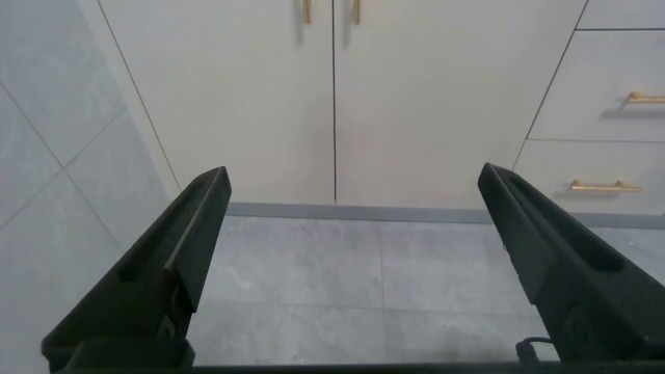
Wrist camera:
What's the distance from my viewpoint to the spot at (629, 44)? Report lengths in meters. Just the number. 0.574
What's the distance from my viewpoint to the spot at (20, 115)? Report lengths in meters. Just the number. 0.490
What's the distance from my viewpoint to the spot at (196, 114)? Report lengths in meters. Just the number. 0.726
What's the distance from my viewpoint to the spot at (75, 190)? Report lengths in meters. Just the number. 0.593
